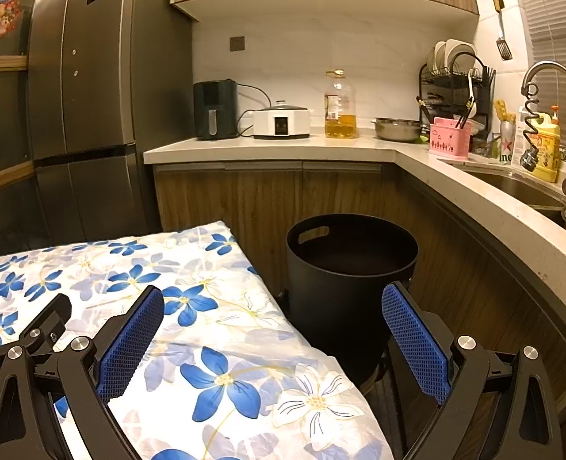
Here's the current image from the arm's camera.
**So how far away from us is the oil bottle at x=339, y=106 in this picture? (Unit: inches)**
44.4 in

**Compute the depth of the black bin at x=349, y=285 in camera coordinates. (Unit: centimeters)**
33.6 cm

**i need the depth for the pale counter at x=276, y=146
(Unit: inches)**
36.1 in

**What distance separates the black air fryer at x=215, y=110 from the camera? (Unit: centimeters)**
113.7 cm

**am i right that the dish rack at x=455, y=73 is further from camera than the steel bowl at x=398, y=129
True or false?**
false

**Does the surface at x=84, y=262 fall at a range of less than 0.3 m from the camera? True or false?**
false

